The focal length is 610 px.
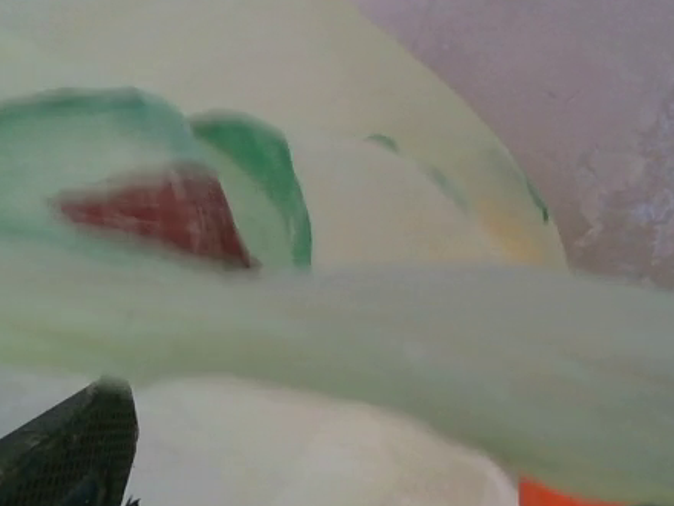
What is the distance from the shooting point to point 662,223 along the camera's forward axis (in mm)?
262

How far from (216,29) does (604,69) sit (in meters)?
0.21

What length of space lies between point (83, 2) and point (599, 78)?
0.32m

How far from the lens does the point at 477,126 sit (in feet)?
0.96

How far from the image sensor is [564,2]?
0.891 feet

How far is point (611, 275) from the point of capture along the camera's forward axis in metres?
0.27

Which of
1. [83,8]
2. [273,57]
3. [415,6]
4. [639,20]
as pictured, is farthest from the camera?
[83,8]

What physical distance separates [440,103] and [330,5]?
0.08 m

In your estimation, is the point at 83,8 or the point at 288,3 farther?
the point at 83,8

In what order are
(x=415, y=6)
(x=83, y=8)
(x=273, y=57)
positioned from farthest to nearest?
1. (x=83, y=8)
2. (x=273, y=57)
3. (x=415, y=6)

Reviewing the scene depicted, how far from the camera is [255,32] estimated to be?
0.33 m

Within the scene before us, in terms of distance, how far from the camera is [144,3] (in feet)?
1.19

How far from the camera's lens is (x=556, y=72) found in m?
0.28

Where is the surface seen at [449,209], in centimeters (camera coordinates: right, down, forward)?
(5.4, -2.1, 28.4)

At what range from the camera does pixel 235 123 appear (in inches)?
12.68

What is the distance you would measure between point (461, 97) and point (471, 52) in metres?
0.02

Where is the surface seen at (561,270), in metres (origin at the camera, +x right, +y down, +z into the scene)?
(0.104, 0.008, 0.276)

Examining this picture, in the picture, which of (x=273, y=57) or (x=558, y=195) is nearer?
(x=558, y=195)

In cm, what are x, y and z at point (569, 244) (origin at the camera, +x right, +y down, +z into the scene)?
(11.0, -0.4, 27.9)

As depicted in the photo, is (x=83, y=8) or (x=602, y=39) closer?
(x=602, y=39)

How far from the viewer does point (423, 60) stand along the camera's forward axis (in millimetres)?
300
